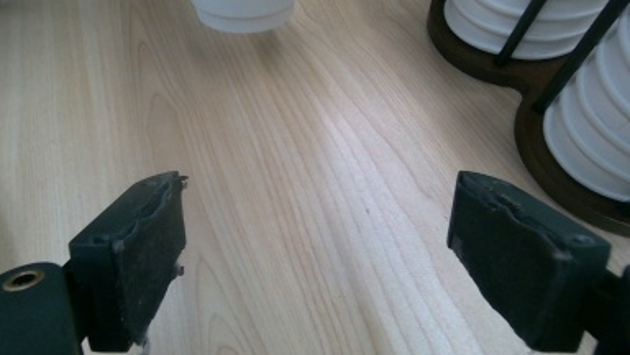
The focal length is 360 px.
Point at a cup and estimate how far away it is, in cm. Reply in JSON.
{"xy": [243, 4], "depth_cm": 20.3}
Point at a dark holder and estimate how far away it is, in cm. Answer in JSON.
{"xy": [538, 78], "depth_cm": 20.5}
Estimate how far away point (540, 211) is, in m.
0.072
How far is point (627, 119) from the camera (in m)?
0.141
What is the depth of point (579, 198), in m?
0.173
